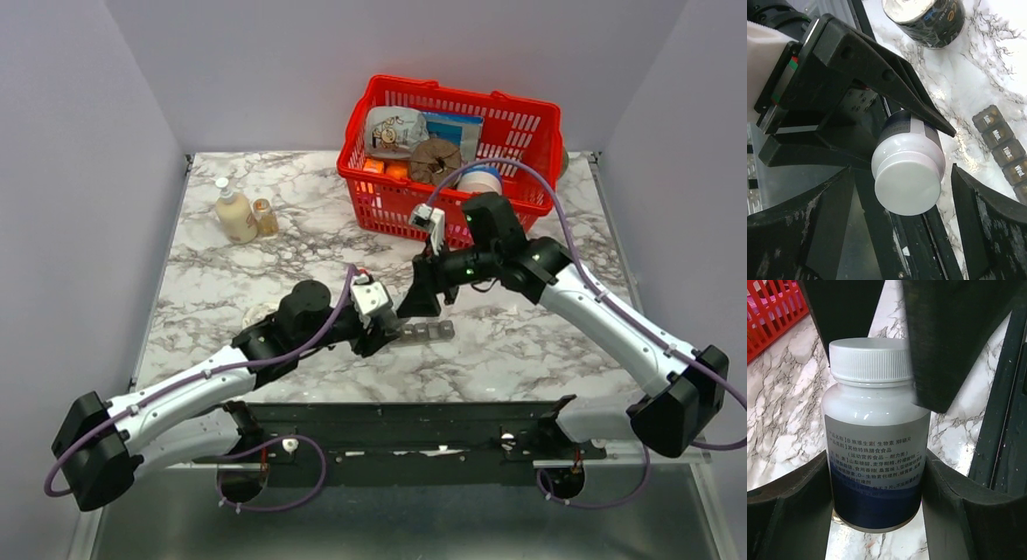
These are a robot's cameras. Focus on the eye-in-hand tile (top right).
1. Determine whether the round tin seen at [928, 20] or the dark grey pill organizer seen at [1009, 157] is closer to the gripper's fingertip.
The dark grey pill organizer
